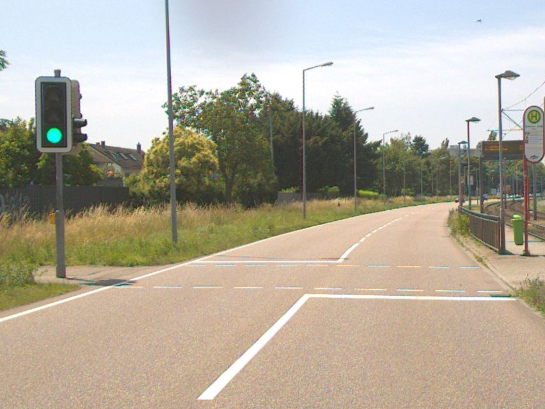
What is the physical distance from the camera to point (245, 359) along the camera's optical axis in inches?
395

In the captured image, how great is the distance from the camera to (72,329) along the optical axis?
41.1 feet

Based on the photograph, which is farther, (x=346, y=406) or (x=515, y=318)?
(x=515, y=318)

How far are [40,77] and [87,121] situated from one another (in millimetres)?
1166

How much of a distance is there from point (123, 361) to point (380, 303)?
5.92m

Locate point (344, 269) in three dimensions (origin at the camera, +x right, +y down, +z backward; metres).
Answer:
(1.55, 1.32, -22.15)

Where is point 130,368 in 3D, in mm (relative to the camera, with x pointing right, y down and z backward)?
(-1252, 1403, -9570)

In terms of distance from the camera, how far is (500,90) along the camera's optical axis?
2651 centimetres

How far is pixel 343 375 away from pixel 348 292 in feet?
25.7

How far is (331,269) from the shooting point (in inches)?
869

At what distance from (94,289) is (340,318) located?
595 centimetres

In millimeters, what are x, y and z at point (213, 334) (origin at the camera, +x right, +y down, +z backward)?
(-652, 1384, -11778)

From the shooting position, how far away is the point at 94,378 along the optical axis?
9.00 m

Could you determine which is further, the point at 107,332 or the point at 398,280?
the point at 398,280

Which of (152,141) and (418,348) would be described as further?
(152,141)

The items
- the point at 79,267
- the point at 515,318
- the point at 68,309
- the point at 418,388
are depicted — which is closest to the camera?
the point at 418,388

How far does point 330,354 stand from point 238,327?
7.87ft

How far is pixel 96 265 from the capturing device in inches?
953

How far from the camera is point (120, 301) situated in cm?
1603

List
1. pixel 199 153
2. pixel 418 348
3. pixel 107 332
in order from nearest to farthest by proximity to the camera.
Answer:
pixel 418 348, pixel 107 332, pixel 199 153

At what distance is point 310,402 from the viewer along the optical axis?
7724mm

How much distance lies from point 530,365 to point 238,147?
69164 millimetres

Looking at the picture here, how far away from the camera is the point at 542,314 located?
13586 mm
